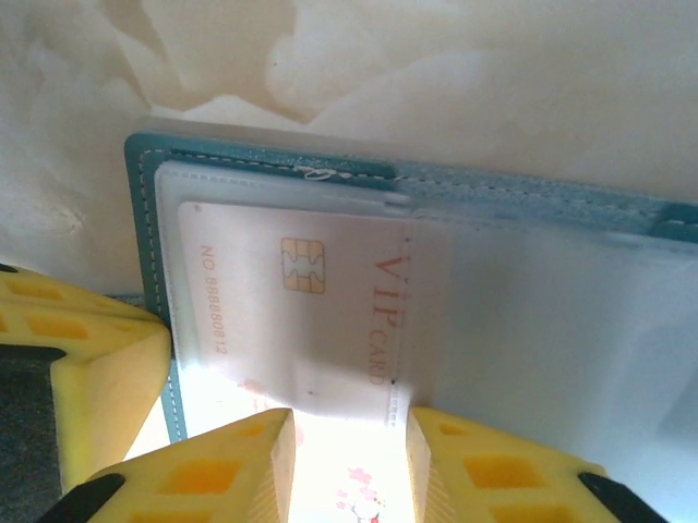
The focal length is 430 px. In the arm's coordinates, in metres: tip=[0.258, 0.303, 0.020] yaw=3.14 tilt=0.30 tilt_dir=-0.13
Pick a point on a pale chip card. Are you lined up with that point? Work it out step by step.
Pale chip card: at (328, 295)
Going straight down, the gripper lands at: (356, 418)
Offset right in the image: about -0.006 m
Offset up in the image: about 0.030 m
Image right, in the arm's axes = (cos(yaw), sin(yaw)) = (cos(3.14), sin(3.14)) = (-1.000, 0.002)
Image up, in the arm's axes = (-sin(yaw), cos(yaw)) = (-0.002, -1.000)
Move = offset right * image right + offset up * image up = -0.006 * (-1.000, 0.002) + 0.030 * (-0.002, -1.000) = (0.006, -0.030) m
Target = tip + move = (0.258, 0.303) + (0.006, -0.030) = (0.264, 0.273) m
Distance to move = sqrt(0.006^2 + (-0.030)^2) = 0.031 m
Lined up (within 0.02 m)? 0.031 >= 0.02, so no
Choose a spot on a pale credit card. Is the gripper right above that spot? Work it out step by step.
Pale credit card: at (328, 328)
Going straight down, the gripper lands at: (356, 418)
Offset right in the image: about -0.006 m
Offset up in the image: about 0.022 m
Image right, in the arm's axes = (cos(yaw), sin(yaw)) = (cos(3.14), sin(3.14)) = (-1.000, 0.002)
Image up, in the arm's axes = (-sin(yaw), cos(yaw)) = (-0.002, -1.000)
Move = offset right * image right + offset up * image up = -0.006 * (-1.000, 0.002) + 0.022 * (-0.002, -1.000) = (0.006, -0.022) m
Target = tip + move = (0.258, 0.303) + (0.006, -0.022) = (0.264, 0.281) m
Distance to move = sqrt(0.006^2 + (-0.022)^2) = 0.023 m
Lined up (within 0.02 m)? 0.023 >= 0.02, so no
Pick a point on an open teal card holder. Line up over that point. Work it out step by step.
Open teal card holder: at (143, 218)
Going straight down, the gripper lands at: (356, 418)
Offset right in the image: about -0.050 m
Offset up in the image: about 0.042 m
Image right, in the arm's axes = (cos(yaw), sin(yaw)) = (cos(3.14), sin(3.14)) = (-1.000, 0.002)
Image up, in the arm's axes = (-sin(yaw), cos(yaw)) = (-0.002, -1.000)
Move = offset right * image right + offset up * image up = -0.050 * (-1.000, 0.002) + 0.042 * (-0.002, -1.000) = (0.050, -0.042) m
Target = tip + move = (0.258, 0.303) + (0.050, -0.042) = (0.308, 0.261) m
Distance to move = sqrt(0.050^2 + (-0.042)^2) = 0.065 m
Already lined up (within 0.02 m)? 0.065 >= 0.02, so no
